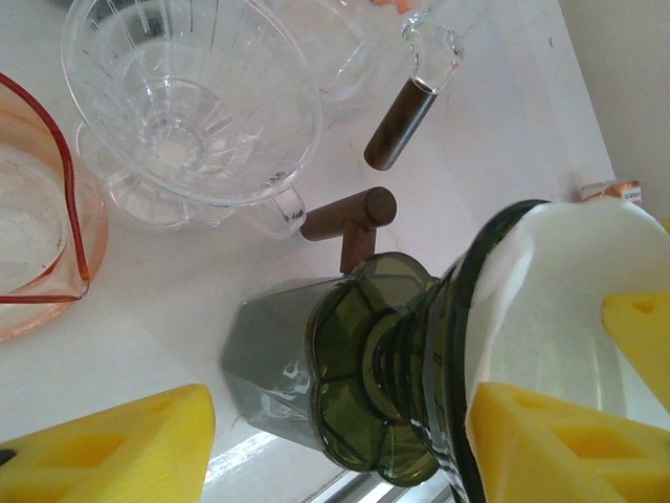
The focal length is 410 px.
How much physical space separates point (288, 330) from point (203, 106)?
152 mm

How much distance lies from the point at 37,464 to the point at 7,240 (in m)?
0.17

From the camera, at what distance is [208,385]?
0.23 m

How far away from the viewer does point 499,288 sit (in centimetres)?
9.8

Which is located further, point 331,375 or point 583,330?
point 331,375

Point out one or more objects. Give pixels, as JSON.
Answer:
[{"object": "filter", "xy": [544, 304]}, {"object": "orange glass cup", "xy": [31, 241]}, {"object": "clear glass dripper", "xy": [188, 105]}]

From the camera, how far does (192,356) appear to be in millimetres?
225

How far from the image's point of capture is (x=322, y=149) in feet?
0.98

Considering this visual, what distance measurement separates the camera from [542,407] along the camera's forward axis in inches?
3.01

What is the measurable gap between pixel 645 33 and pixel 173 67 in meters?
0.64

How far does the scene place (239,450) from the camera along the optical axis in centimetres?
23.0

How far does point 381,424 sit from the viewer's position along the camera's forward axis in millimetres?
164

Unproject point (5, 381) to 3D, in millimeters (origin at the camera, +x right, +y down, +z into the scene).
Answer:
(-146, 58, 180)

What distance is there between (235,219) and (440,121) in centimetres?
22.5

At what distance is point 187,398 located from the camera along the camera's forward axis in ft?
0.27

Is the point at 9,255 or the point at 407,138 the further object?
the point at 407,138

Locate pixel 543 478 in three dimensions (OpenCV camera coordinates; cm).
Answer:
(3.2, 3.5, 6.3)

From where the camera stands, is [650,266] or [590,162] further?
[590,162]
